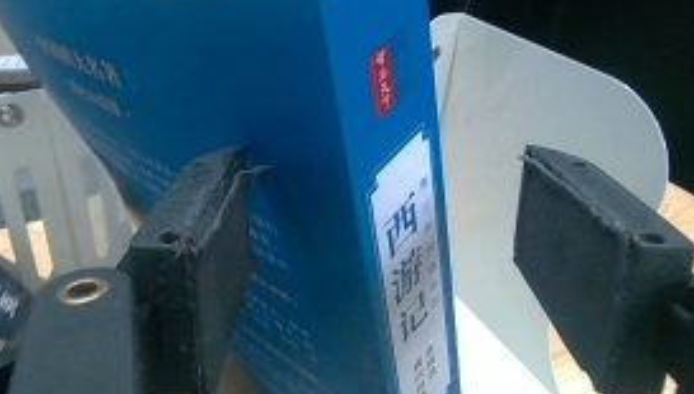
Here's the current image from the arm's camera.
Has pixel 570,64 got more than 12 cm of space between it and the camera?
Yes

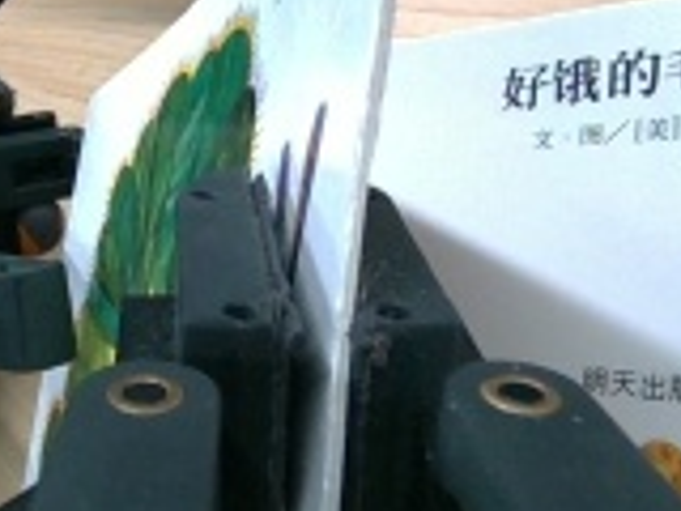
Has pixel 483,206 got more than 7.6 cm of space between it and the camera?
Yes

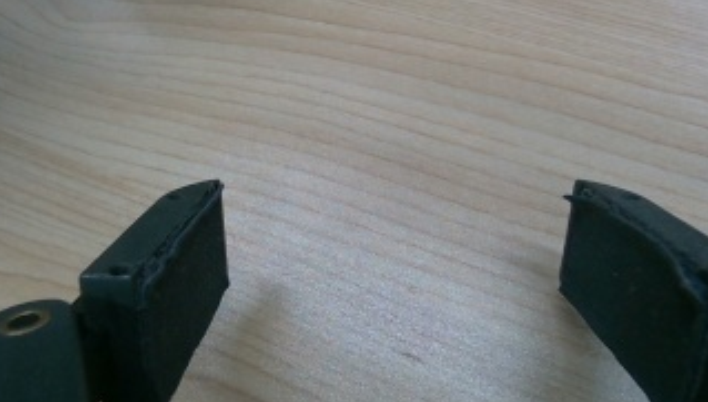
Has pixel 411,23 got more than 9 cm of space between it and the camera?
Yes

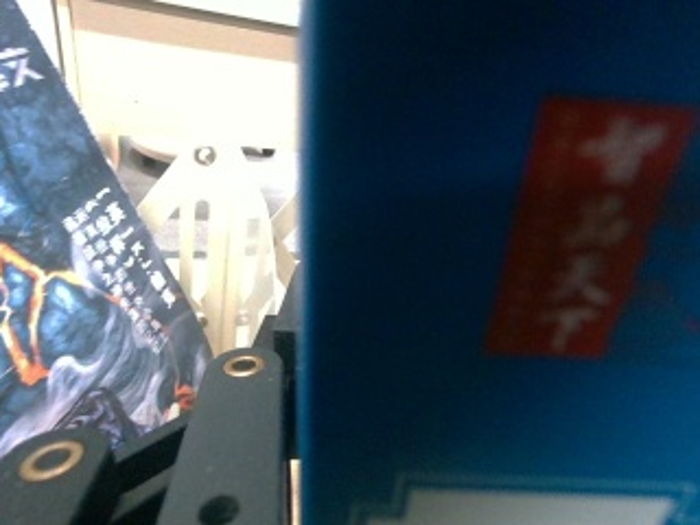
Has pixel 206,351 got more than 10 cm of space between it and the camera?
Yes

